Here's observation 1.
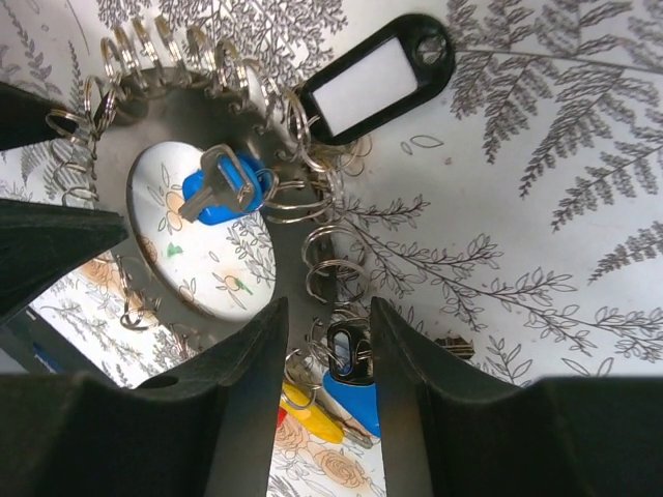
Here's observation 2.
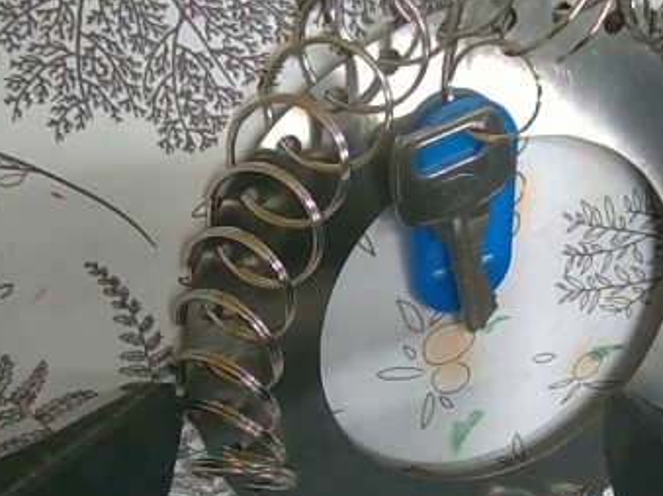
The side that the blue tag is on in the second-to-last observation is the left.
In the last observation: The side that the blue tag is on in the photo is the right.
